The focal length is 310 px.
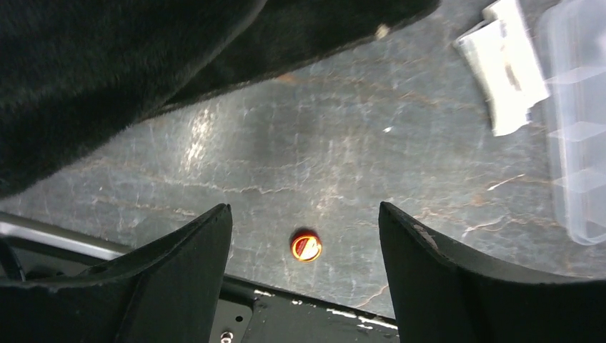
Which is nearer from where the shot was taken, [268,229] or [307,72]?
[307,72]

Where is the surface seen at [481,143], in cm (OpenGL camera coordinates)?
(14.2, 2.4, -25.1)

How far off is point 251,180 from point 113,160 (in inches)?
3.92

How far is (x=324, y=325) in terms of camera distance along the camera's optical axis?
28.6 cm

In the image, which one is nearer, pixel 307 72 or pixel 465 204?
pixel 307 72

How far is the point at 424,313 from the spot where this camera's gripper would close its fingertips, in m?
0.072

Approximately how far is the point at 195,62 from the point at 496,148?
0.802ft

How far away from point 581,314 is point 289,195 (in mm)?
208

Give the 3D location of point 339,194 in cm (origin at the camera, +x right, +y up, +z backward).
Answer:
(2.6, -1.8, -24.9)

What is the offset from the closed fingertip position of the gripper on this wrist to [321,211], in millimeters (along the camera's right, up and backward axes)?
(13, -13, -103)

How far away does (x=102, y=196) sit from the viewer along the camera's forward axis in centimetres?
22.8

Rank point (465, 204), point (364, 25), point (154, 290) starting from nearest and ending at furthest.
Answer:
point (154, 290) → point (364, 25) → point (465, 204)

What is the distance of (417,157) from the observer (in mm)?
248

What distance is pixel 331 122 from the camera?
0.758 feet

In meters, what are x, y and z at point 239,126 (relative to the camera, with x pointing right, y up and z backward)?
(-0.050, 0.034, -0.224)

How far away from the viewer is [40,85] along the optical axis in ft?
0.261

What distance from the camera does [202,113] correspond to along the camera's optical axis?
218 mm

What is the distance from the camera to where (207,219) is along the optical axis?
0.119 m

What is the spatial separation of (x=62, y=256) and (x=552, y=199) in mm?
411

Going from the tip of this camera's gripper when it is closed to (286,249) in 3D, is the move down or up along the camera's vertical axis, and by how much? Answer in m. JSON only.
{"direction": "down", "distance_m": 0.046}

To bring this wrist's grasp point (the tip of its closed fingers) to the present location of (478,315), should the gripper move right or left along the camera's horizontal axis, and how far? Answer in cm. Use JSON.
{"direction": "right", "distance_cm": 3.7}

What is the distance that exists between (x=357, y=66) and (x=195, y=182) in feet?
0.483

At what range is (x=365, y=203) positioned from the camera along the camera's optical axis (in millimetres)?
254

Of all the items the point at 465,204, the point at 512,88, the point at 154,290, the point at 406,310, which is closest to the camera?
the point at 154,290

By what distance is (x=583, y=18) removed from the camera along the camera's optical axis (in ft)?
0.756

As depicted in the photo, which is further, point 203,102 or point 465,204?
point 465,204

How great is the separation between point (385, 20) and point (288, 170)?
0.126m
